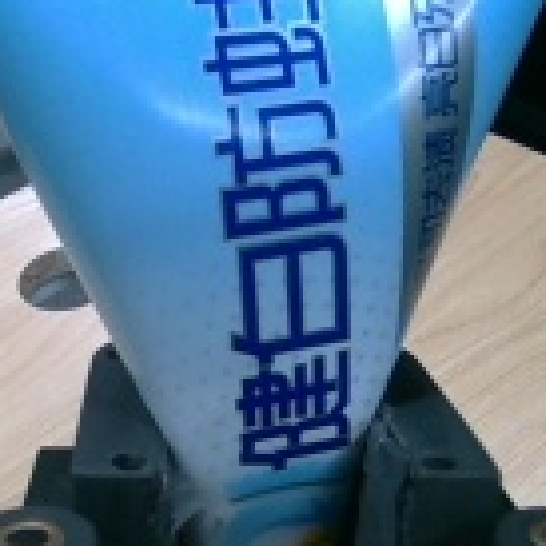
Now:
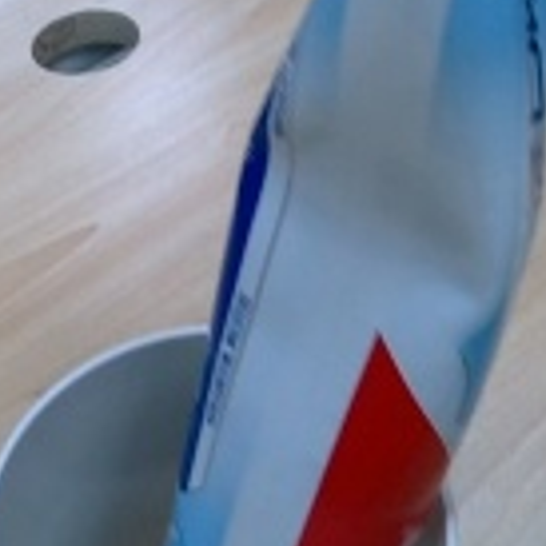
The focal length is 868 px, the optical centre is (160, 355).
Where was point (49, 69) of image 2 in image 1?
[36, 304]
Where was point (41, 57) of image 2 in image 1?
[26, 289]
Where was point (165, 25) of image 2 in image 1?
hidden
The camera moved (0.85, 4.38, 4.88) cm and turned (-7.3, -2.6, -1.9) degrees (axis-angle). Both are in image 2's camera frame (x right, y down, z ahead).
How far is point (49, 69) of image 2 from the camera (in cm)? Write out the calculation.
Same point in image 1: (36, 304)
Lens distortion: small
With the camera's turn undone = (36, 304) rotated by (7.3, 2.6, 1.9) degrees = (78, 189)
Disparity in y = 189 - 69 = 120 px
Pixels from centre = 189 - 355 = -166 px
Depth = (focal length × move down - pixels from centre × move ahead) / disparity = (868 × 4.38 - (-166) × 4.88) / 120 = (3801.84 - (-810.08)) / 120 = 4611.92 / 120 = 38.4 cm
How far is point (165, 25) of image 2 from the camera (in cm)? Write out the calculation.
Same point in image 1: hidden, so can't triangulate
Depth by eye ≈ 39.2 cm
